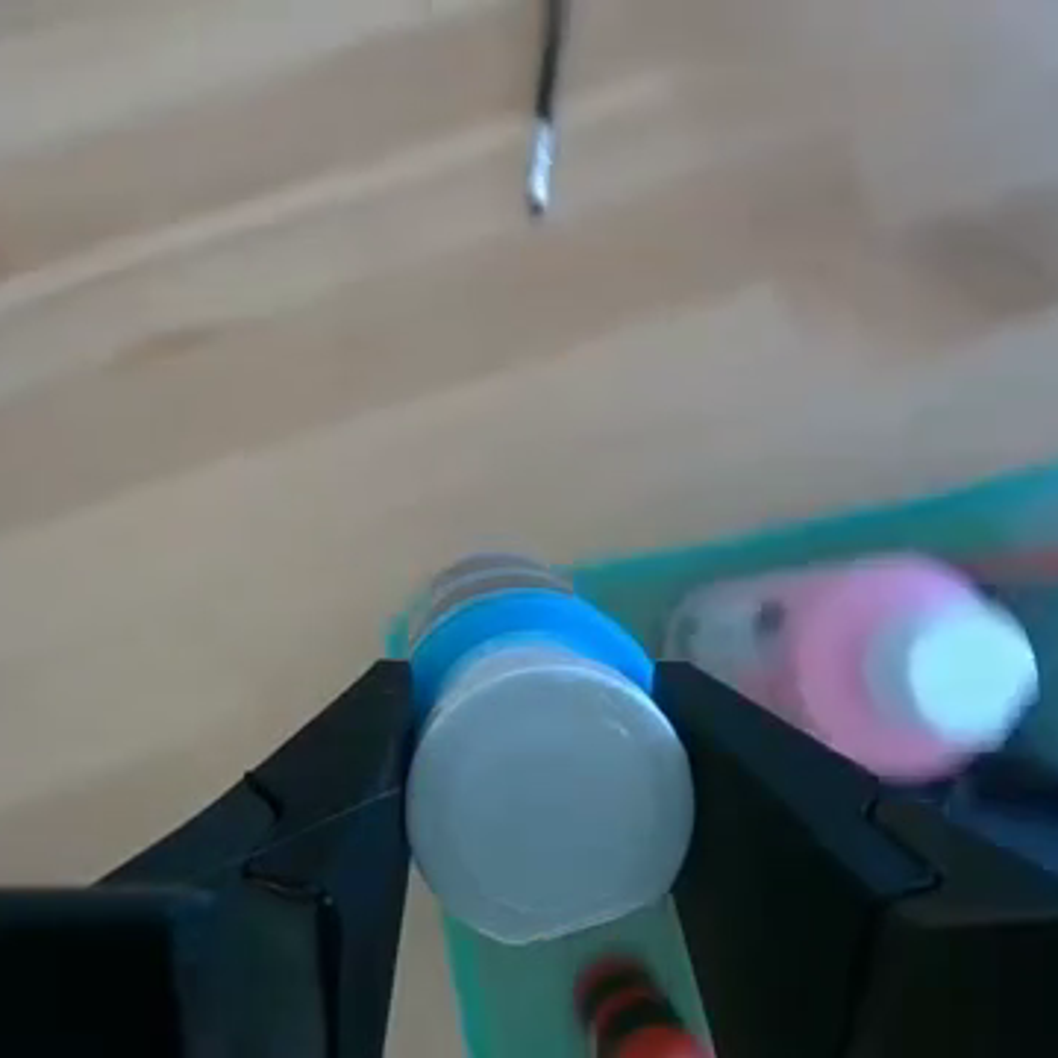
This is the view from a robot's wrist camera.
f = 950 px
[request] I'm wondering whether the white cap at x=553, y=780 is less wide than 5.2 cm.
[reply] Yep
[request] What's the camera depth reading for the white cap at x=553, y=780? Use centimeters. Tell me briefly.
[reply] About 8.8 cm from the camera.
